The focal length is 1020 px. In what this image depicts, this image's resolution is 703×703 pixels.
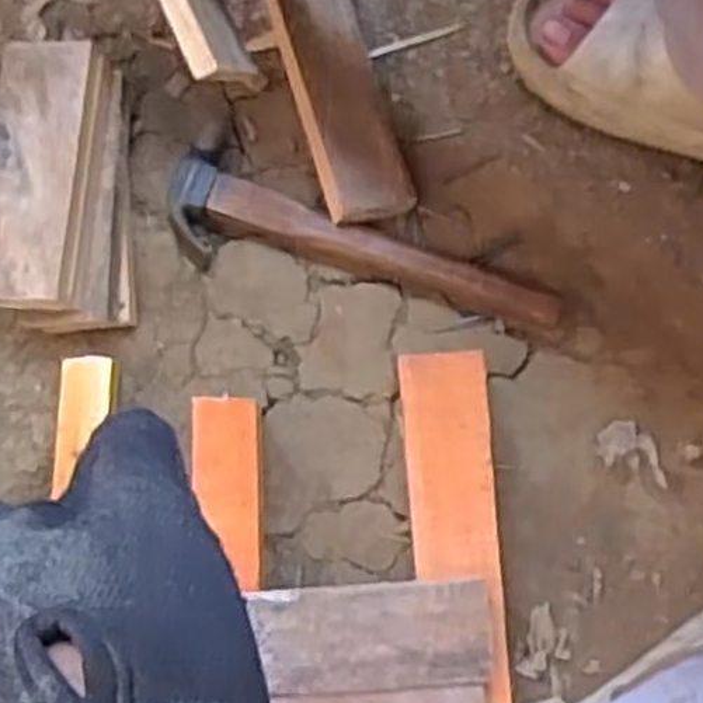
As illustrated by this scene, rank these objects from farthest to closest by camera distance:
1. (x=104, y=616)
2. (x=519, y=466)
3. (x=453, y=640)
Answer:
1. (x=519, y=466)
2. (x=453, y=640)
3. (x=104, y=616)

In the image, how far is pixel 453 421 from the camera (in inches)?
25.36

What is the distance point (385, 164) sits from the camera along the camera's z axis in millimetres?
705

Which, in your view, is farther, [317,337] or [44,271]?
[317,337]

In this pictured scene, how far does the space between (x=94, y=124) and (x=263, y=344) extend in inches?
7.25

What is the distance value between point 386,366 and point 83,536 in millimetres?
518

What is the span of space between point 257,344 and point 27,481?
0.18 meters

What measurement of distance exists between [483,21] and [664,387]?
0.974ft

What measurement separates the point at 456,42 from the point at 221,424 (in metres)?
0.33

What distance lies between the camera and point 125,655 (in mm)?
157

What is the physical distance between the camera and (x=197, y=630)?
6.75 inches

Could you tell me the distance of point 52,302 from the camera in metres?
0.64

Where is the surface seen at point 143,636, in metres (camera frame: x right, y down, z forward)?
(-0.033, 0.045, 0.163)

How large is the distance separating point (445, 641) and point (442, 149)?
1.119 ft

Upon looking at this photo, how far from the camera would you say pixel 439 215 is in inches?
28.22

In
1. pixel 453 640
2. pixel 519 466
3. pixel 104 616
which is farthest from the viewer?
pixel 519 466

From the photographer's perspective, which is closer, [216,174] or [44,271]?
[44,271]

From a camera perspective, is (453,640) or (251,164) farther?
(251,164)

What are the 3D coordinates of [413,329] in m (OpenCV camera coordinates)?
(0.043, -0.016, 0.701)

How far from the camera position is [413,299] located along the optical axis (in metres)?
0.71

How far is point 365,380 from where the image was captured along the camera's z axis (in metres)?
0.70

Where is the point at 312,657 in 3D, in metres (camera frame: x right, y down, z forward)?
(-0.023, 0.179, 0.599)

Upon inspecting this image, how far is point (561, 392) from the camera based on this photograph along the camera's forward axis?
2.282 feet
